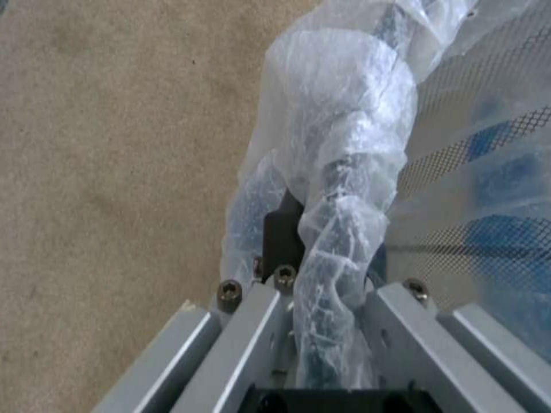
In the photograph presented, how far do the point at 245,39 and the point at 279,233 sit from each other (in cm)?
37.3

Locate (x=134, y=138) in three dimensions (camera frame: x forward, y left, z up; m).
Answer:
(0.391, 0.196, 0.075)

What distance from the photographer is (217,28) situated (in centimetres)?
42.6

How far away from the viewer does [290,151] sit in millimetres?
134

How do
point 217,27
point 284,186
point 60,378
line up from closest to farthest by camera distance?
point 284,186 → point 60,378 → point 217,27

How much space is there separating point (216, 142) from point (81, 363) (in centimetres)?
28.0

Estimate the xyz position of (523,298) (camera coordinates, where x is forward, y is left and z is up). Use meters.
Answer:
(0.189, -0.170, -0.046)

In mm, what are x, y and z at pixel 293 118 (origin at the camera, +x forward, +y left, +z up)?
(128, -8, 31)

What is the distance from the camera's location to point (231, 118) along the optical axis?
1.375 feet

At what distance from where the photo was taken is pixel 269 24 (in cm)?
44.1

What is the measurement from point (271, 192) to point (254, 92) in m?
0.31

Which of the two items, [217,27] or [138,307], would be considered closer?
[138,307]

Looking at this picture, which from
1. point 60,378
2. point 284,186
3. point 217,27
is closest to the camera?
point 284,186

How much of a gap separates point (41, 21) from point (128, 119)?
15.9 centimetres

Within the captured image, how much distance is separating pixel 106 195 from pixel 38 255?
9.9 centimetres

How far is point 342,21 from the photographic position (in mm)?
130

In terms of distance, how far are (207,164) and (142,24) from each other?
0.18m

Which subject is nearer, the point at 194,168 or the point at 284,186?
the point at 284,186

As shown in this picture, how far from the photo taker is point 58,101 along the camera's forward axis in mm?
378

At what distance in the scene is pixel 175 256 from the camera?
0.39m

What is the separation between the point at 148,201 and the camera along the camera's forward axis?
1.272 ft

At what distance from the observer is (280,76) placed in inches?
5.32
